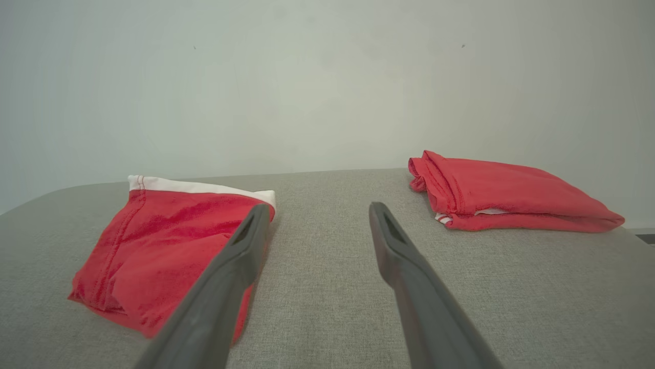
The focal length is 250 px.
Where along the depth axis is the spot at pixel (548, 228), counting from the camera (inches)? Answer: 11.2
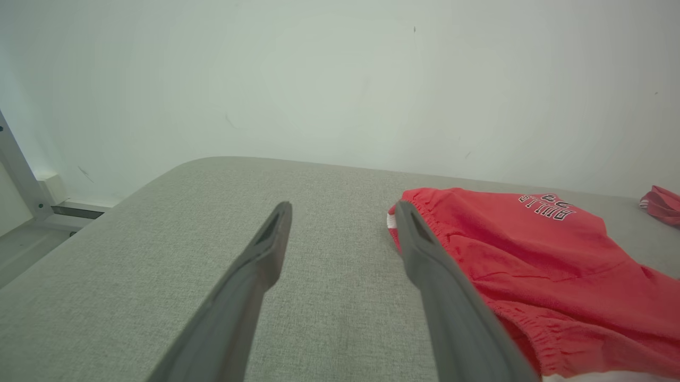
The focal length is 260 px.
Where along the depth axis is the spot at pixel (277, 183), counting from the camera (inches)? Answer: 15.8
